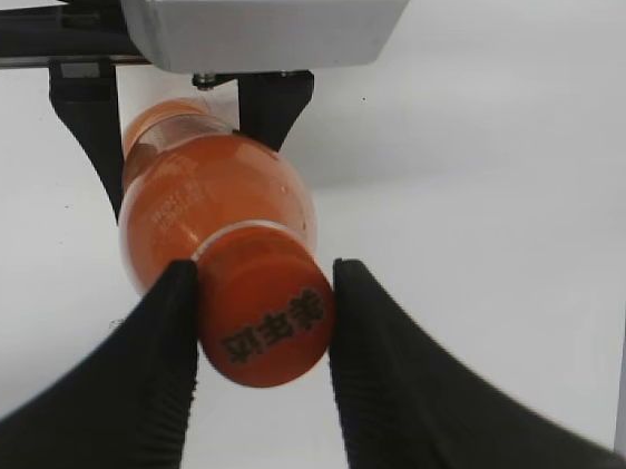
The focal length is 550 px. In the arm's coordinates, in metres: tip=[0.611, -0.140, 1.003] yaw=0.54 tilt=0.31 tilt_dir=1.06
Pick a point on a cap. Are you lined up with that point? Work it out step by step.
Cap: at (266, 320)
Spot straight below the gripper: (266, 306)
Gap right in the picture ≈ -0.004 m
Gap up in the picture ≈ 0.003 m
Picture right, in the arm's axes = (cos(yaw), sin(yaw)) = (cos(0.54), sin(0.54)) = (0.858, 0.514)
Picture up, in the arm's axes = (-sin(yaw), cos(yaw)) = (-0.514, 0.858)
Move = gap right * picture right + gap up * picture up = -0.004 * (0.858, 0.514) + 0.003 * (-0.514, 0.858) = (-0.005, 0.001) m
New position = tip + move = (0.611, -0.140) + (-0.005, 0.001) = (0.606, -0.139) m
Distance to move = sqrt((-0.005)^2 + 0.001^2) = 0.005 m
Lined up (within 0.02 m)? 0.005 < 0.02, so yes
